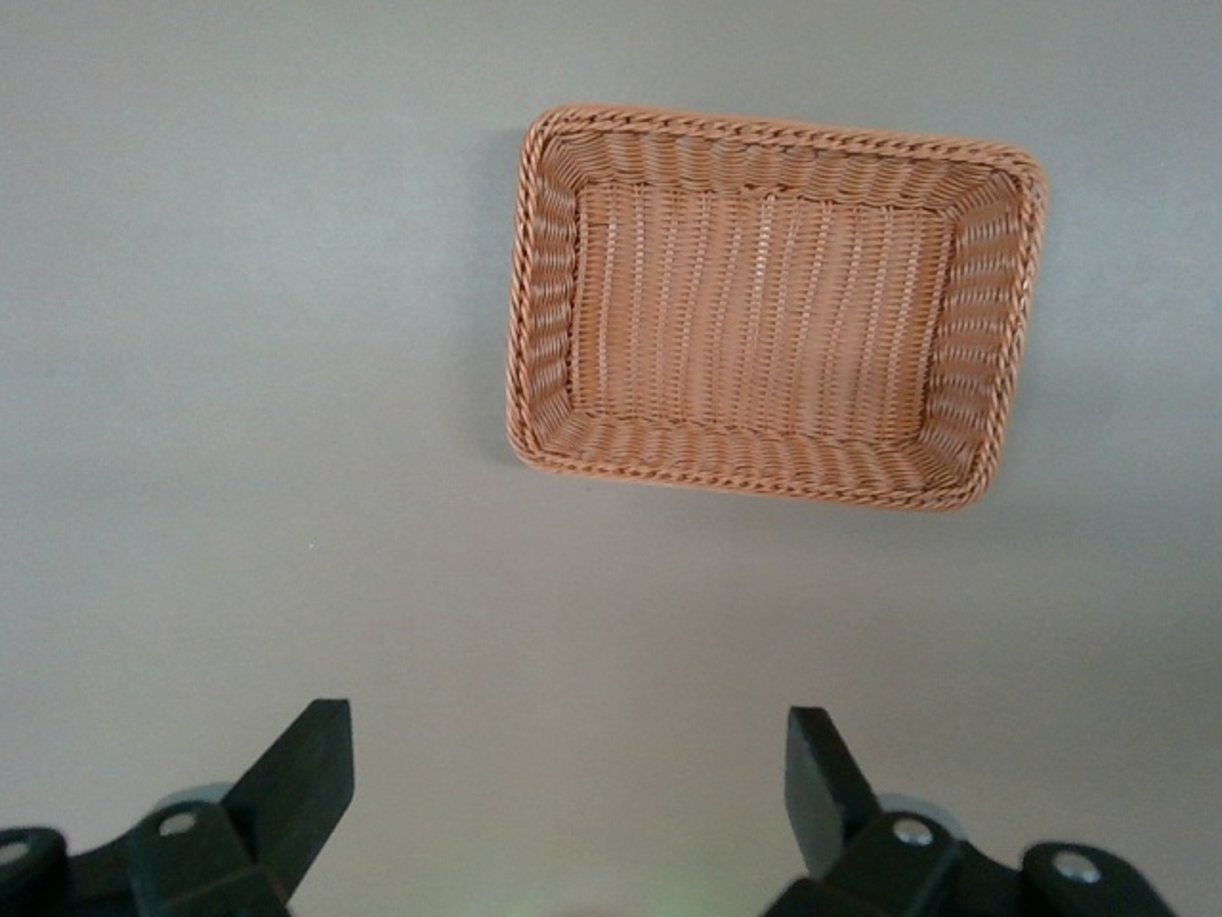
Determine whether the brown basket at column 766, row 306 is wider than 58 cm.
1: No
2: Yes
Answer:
1: No
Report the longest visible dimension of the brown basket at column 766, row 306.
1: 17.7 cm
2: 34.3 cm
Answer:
2: 34.3 cm
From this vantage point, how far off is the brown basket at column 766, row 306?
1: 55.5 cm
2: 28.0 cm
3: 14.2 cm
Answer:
1: 55.5 cm
